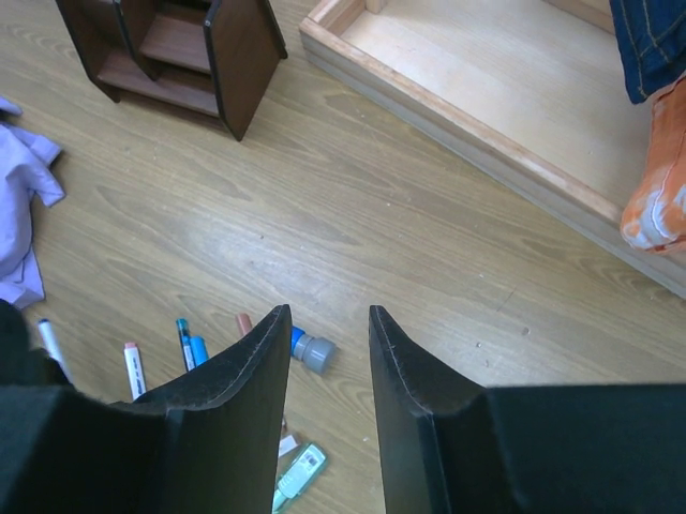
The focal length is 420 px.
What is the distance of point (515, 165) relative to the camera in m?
0.403

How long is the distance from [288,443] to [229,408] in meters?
0.348

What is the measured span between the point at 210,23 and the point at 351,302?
0.956 ft

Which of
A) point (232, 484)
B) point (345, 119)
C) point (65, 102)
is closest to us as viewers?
point (232, 484)

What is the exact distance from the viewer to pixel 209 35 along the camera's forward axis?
381 mm

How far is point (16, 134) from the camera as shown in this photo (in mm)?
528

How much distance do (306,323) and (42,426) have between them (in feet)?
1.310

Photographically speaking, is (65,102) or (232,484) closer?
(232,484)

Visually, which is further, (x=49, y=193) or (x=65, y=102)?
(x=65, y=102)

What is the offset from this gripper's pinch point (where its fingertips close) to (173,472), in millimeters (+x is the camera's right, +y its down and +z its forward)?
(-17, 9, -93)

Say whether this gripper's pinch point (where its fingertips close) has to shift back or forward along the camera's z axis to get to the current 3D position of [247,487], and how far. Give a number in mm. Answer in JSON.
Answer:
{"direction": "back", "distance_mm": 65}

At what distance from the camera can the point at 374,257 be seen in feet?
1.441

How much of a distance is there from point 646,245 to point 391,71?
28.7cm

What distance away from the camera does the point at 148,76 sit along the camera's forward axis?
18.41 inches

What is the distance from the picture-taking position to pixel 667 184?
31.5 centimetres

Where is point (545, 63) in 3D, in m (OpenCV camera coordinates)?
(0.225, -0.221, 0.470)

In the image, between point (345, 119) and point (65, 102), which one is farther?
point (65, 102)

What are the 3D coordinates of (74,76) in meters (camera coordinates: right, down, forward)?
(-0.358, -0.241, 0.549)

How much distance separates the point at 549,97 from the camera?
45.9 cm

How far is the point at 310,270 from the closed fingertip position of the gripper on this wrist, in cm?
29.6

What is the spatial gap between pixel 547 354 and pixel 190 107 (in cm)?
45.1

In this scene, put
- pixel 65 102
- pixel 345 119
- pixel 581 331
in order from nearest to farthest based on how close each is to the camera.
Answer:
pixel 581 331 < pixel 345 119 < pixel 65 102

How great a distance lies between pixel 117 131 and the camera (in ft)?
1.698

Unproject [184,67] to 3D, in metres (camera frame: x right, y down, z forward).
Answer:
(-0.182, -0.217, 0.472)

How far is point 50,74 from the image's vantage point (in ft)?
1.817

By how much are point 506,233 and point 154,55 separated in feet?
1.336

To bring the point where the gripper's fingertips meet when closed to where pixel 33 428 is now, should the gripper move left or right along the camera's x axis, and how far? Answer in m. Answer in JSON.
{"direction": "left", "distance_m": 0.019}
